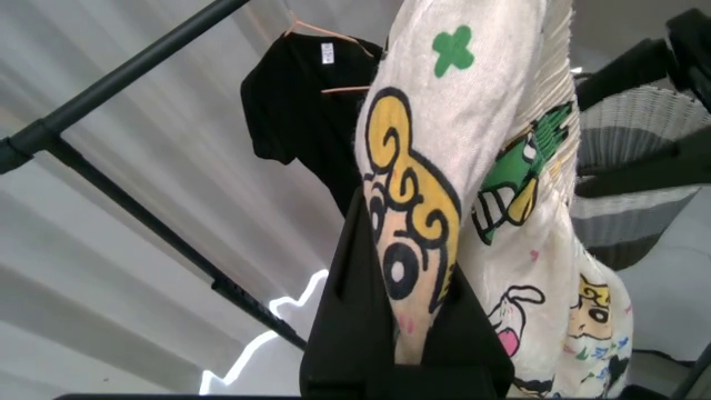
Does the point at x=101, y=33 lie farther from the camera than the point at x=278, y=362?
nope
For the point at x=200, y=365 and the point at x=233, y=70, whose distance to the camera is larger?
point at x=200, y=365
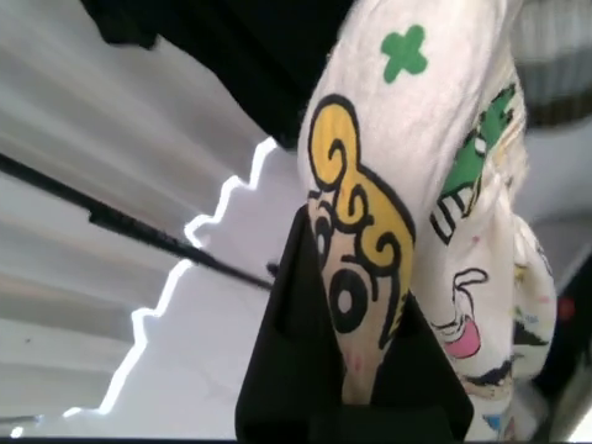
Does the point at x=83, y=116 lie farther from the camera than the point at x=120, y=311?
nope
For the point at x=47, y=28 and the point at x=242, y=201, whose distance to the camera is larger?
point at x=242, y=201
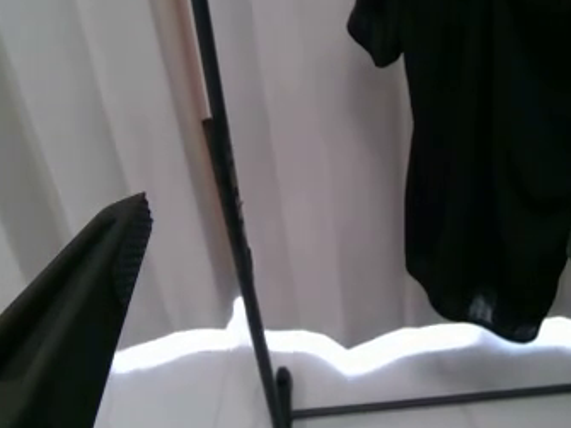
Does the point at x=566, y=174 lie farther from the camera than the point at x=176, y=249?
nope
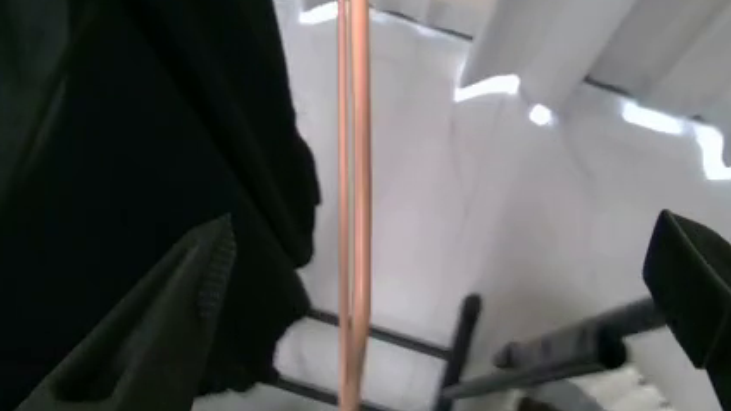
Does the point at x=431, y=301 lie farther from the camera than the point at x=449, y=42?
nope
